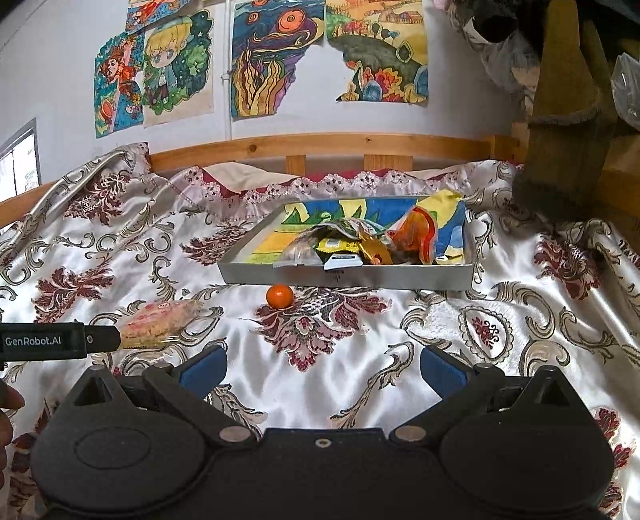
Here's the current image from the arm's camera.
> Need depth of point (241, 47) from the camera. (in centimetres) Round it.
62 cm
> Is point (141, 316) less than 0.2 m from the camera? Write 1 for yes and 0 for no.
0
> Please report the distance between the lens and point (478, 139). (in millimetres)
625 mm
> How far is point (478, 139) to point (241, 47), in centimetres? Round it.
68 cm
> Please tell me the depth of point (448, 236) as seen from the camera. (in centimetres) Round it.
42 cm
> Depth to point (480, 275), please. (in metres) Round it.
0.37 m
